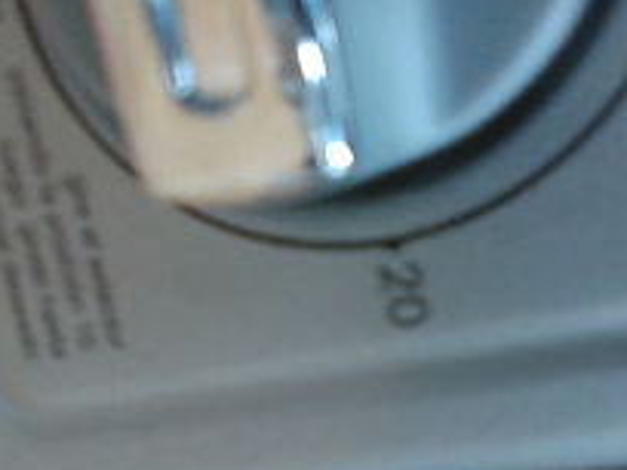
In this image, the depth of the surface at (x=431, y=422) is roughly 6 cm.
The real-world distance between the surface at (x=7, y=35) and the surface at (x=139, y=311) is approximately 2 cm.
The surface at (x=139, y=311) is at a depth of 6 cm.
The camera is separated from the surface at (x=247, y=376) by 6 cm.
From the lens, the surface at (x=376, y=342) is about 6 cm away.
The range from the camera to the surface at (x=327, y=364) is 6 cm.
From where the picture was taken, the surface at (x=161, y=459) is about 7 cm away.
